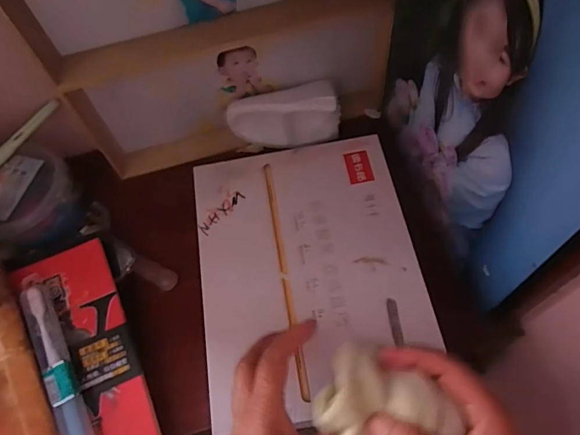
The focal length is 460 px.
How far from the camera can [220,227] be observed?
0.49 m

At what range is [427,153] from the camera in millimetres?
501

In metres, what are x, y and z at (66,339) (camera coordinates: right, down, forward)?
(-0.221, 0.121, 0.450)

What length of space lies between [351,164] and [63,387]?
14.33 inches

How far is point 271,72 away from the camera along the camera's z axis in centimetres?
55.3

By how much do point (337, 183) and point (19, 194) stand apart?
350 mm

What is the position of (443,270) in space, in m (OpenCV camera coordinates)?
(0.176, 0.060, 0.523)

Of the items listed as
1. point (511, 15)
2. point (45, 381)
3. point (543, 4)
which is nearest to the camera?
point (543, 4)

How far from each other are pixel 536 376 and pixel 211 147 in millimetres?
456

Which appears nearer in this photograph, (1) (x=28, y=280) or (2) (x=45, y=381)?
(2) (x=45, y=381)

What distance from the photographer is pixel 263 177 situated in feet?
1.67

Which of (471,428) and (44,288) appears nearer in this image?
(471,428)

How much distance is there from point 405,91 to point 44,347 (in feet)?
1.50

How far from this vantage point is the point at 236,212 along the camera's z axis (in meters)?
0.49

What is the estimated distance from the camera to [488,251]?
0.42 metres

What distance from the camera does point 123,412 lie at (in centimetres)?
43.2

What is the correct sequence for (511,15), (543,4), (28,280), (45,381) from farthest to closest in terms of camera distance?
(28,280), (45,381), (511,15), (543,4)

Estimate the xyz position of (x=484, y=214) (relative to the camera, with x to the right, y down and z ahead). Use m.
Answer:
(0.173, -0.002, 0.406)

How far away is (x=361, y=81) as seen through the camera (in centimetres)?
57.5

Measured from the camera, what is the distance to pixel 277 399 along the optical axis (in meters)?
0.30

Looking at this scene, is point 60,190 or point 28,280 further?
point 60,190

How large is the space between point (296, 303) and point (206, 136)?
0.28 meters

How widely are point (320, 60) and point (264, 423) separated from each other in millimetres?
416
